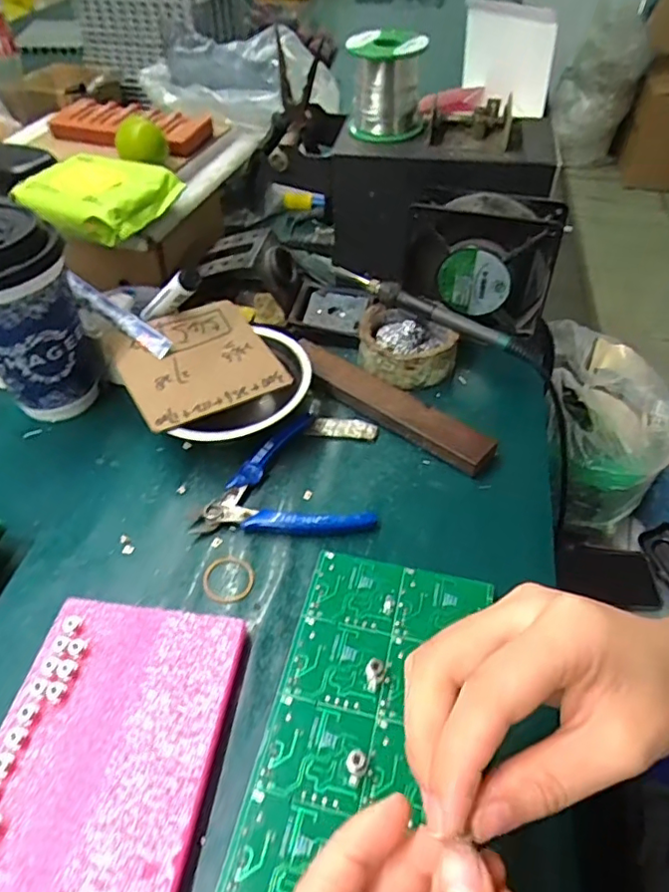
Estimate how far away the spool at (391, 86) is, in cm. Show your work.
Opposite edges: (386, 29), (386, 143)
True size ≈ 9.7 cm
Size in the image = 143 - 29 = 114 px
Focal length ≈ 570 px
Distance = focal length × true size / size in the image = 570 × 9.7 / 114 = 48.5 cm
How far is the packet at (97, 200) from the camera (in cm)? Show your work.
Opposite edges: (16, 185), (165, 212)
True size ≈ 12.7 cm
Size in the image = √((165 - 16)² + (212 - 185)²) = 151 px
Distance = focal length × true size / size in the image = 570 × 12.7 / 151 = 47.9 cm
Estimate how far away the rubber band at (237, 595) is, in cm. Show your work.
Opposite edges: (202, 580), (255, 580)
True size ≈ 3.3 cm
Size in the image = 255 - 202 = 53 px
Distance = focal length × true size / size in the image = 570 × 3.3 / 53 = 35.5 cm
